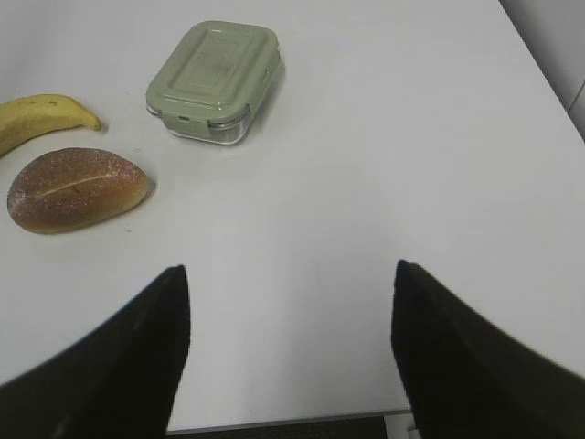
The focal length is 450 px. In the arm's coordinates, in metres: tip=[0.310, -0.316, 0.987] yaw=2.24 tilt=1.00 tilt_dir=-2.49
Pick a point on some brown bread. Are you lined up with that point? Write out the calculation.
Brown bread: pixel (78, 189)
Spot straight below the gripper: (278, 419)
Gap right in the picture ≈ -0.164 m
Gap up in the picture ≈ 0.169 m
Picture right, in the arm's axes = (cos(yaw), sin(yaw)) = (cos(2.24), sin(2.24)) = (-0.620, 0.784)
Picture up, in the arm's axes = (-sin(yaw), cos(yaw)) = (-0.784, -0.620)
Move = gap right × picture right + gap up × picture up = -0.164 × (-0.620, 0.784) + 0.169 × (-0.784, -0.620) = (-0.031, -0.233) m
Target = tip + move = (0.310, -0.316) + (-0.031, -0.233) = (0.279, -0.549) m
Length of the move = √((-0.031)² + (-0.233)²) = 0.235 m
Lined up (within 0.02 m)? 0.235 ≥ 0.02, so no
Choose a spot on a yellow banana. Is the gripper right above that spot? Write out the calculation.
Yellow banana: pixel (42, 117)
Spot straight below the gripper: (278, 419)
Gap right in the picture ≈ -0.234 m
Gap up in the picture ≈ 0.278 m
Picture right, in the arm's axes = (cos(yaw), sin(yaw)) = (cos(2.24), sin(2.24)) = (-0.620, 0.784)
Picture up, in the arm's axes = (-sin(yaw), cos(yaw)) = (-0.784, -0.620)
Move = gap right × picture right + gap up × picture up = -0.234 × (-0.620, 0.784) + 0.278 × (-0.784, -0.620) = (-0.073, -0.356) m
Target = tip + move = (0.310, -0.316) + (-0.073, -0.356) = (0.237, -0.672) m
Length of the move = √((-0.073)² + (-0.356)²) = 0.363 m
Lined up (within 0.02 m)? 0.363 ≥ 0.02, so no
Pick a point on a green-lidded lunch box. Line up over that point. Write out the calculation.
Green-lidded lunch box: pixel (215, 79)
Spot straight below the gripper: (278, 419)
Gap right in the picture ≈ -0.060 m
Gap up in the picture ≈ 0.286 m
Picture right, in the arm's axes = (cos(yaw), sin(yaw)) = (cos(2.24), sin(2.24)) = (-0.620, 0.784)
Picture up, in the arm's axes = (-sin(yaw), cos(yaw)) = (-0.784, -0.620)
Move = gap right × picture right + gap up × picture up = -0.060 × (-0.620, 0.784) + 0.286 × (-0.784, -0.620) = (-0.187, -0.224) m
Target = tip + move = (0.310, -0.316) + (-0.187, -0.224) = (0.123, -0.540) m
Length of the move = √((-0.187)² + (-0.224)²) = 0.292 m
Lined up before moving (within 0.02 m)? 0.292 ≥ 0.02, so no
